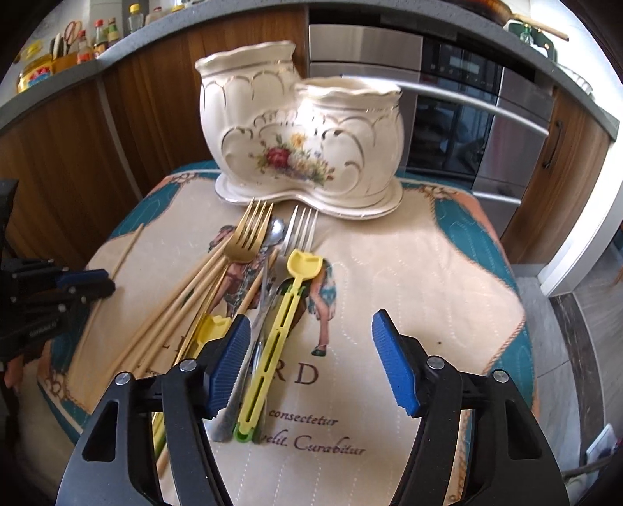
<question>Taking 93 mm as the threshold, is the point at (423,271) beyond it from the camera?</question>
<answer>Yes</answer>
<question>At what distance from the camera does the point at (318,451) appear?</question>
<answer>About 9.5 cm</answer>
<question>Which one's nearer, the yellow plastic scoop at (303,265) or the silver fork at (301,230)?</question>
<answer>The yellow plastic scoop</answer>
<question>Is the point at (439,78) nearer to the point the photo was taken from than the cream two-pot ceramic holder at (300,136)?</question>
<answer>No</answer>
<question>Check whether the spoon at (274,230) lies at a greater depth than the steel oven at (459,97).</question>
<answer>No</answer>
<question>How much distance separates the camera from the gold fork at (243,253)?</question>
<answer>About 18.9 cm</answer>
